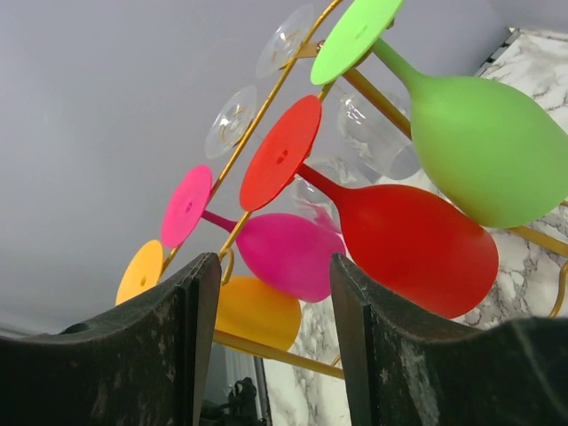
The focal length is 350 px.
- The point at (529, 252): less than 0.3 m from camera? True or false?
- False.
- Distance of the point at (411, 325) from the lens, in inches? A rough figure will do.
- Looks like 3 in.
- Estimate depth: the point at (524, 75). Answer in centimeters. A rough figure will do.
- It's about 50 cm away.
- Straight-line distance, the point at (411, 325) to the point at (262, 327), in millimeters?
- It's about 290 mm.
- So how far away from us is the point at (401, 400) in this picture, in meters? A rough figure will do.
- 0.06 m from the camera.
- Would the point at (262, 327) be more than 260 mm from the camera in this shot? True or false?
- True.
